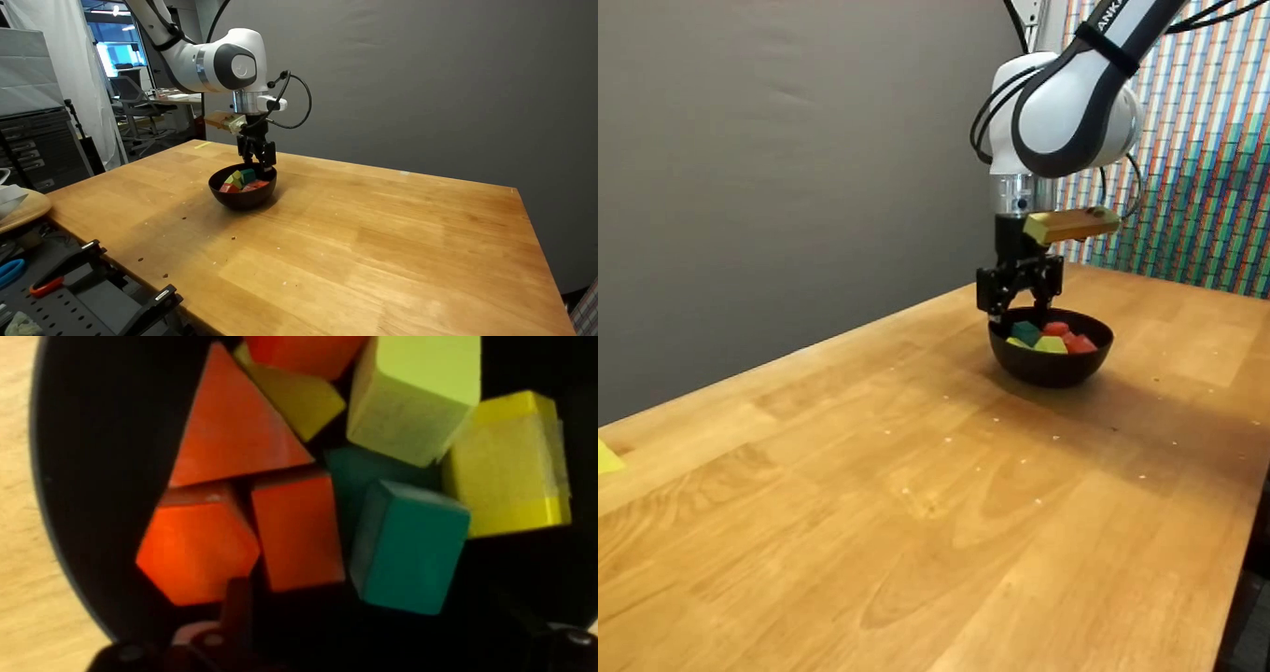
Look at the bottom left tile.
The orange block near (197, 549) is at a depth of 15.1 cm.
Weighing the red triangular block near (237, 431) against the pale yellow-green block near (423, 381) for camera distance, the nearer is the pale yellow-green block.
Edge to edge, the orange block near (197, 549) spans 3.9 cm.
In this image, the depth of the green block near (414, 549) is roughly 13.3 cm.
